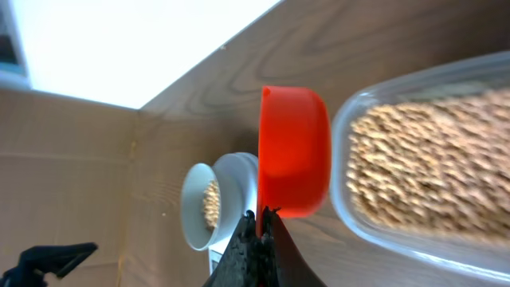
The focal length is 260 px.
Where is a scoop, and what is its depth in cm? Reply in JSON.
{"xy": [295, 134], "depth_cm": 11.2}
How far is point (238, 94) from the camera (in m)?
0.472
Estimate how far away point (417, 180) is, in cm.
18.0
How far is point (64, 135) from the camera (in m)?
0.925
